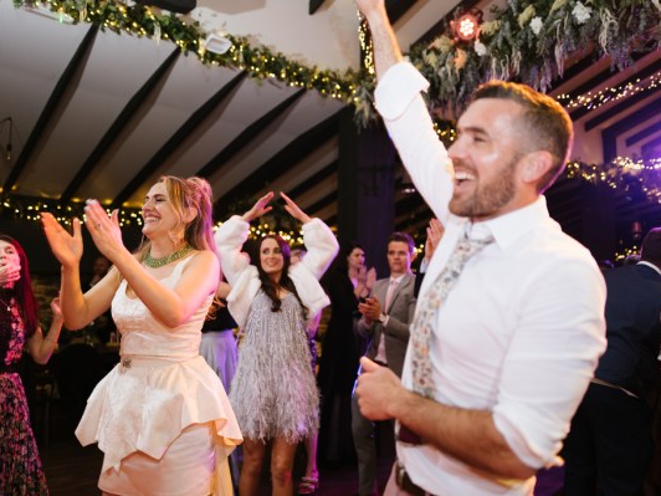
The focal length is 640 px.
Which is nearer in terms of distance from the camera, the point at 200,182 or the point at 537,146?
the point at 537,146

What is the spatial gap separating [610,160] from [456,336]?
9.22 metres

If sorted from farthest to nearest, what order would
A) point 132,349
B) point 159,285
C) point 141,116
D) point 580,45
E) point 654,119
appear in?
1. point 654,119
2. point 141,116
3. point 580,45
4. point 132,349
5. point 159,285

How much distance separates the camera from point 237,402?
3.38 m

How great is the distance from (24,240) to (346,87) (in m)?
4.09

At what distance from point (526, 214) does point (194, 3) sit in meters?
5.01

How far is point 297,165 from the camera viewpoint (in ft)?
26.8

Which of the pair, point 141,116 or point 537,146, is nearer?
point 537,146

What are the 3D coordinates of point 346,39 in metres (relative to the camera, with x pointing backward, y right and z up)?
(-6.73, 0.16, 2.19)

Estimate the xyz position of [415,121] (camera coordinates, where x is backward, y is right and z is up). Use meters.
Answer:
(-1.48, 0.20, 0.29)

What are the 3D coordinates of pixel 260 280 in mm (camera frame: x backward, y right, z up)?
(-3590, -392, -181)

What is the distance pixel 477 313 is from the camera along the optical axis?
3.59ft

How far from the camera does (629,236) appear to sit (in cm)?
1288

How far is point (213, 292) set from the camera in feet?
6.96

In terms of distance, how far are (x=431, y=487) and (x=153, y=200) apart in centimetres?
142

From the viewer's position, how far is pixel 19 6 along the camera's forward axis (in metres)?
4.76

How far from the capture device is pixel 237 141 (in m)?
7.45

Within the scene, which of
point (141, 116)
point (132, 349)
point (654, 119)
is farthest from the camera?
point (654, 119)

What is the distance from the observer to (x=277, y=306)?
137 inches

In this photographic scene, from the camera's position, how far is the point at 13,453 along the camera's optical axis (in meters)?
3.19

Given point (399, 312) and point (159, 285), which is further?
point (399, 312)

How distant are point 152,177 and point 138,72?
6.32 ft

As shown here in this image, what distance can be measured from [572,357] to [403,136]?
0.69 metres
